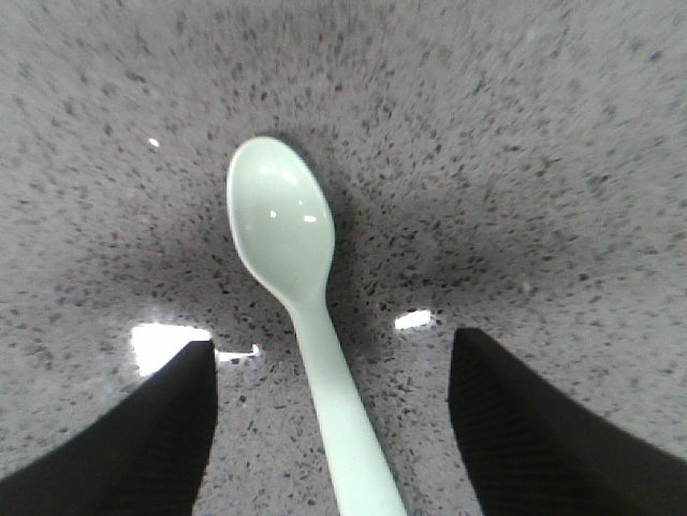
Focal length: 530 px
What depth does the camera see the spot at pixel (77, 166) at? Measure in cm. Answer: ~18.2 centimetres
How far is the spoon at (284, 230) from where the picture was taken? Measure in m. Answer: ~0.176 metres
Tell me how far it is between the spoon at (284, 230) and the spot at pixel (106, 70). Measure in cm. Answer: ~8.2 centimetres
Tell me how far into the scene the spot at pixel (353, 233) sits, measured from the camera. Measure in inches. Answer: ~7.5 inches
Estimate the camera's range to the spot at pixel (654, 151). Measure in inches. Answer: ~7.7 inches
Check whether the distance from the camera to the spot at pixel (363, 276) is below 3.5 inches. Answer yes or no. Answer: no
